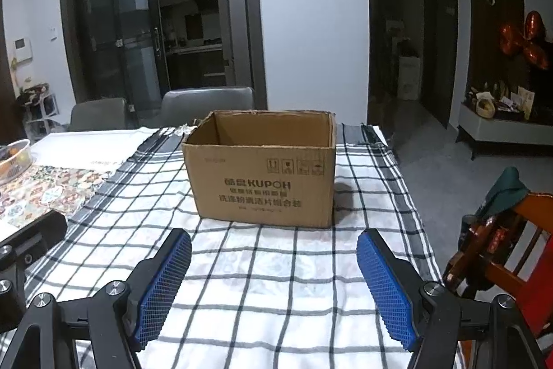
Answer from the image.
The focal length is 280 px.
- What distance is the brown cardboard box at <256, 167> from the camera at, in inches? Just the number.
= 15.9
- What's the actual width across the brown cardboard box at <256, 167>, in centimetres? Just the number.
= 22.6
